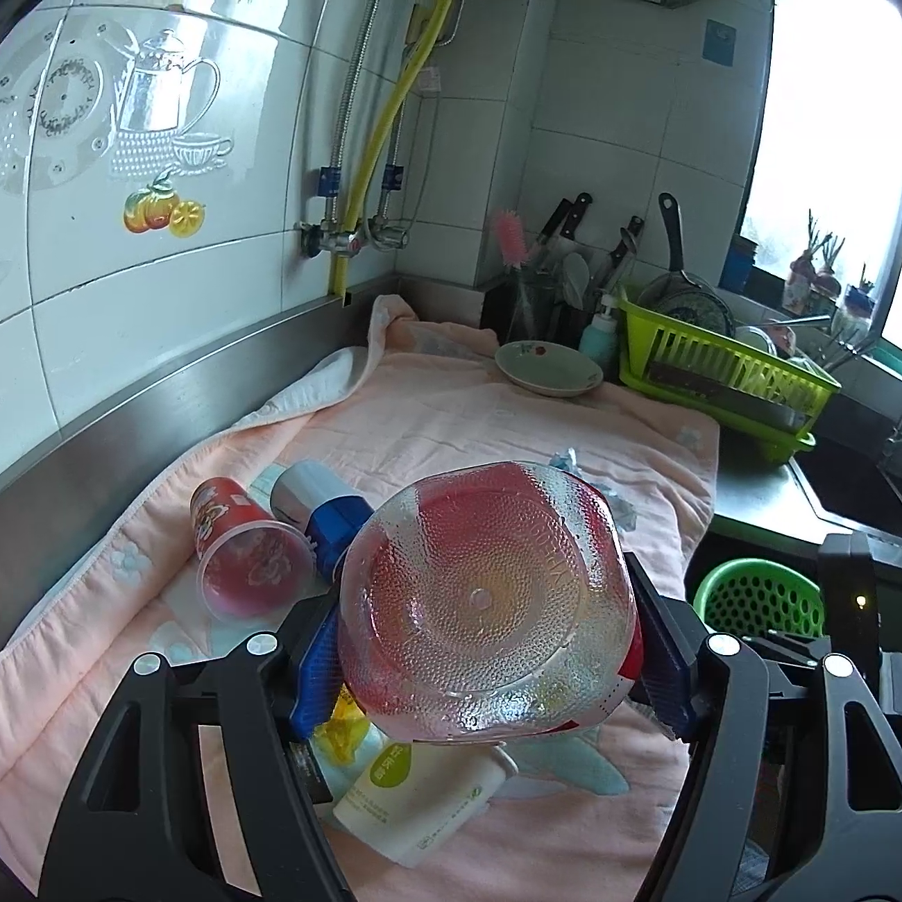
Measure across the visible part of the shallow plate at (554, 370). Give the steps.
Real span: about 17.8 cm
Edges: (495, 357), (601, 382)
Apparent span = sqrt((601 - 495)^2 + (382 - 357)^2) = 109 px
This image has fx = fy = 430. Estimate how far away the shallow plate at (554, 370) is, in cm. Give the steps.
Distance = focal length * real span / apparent span = 430 * 17.8 / 109 = 70.2 cm
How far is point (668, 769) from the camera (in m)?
0.215
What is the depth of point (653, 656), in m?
0.081
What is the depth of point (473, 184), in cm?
63.5
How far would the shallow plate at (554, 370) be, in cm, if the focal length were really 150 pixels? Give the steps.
Distance = focal length * real span / apparent span = 150 * 17.8 / 109 = 24.5 cm
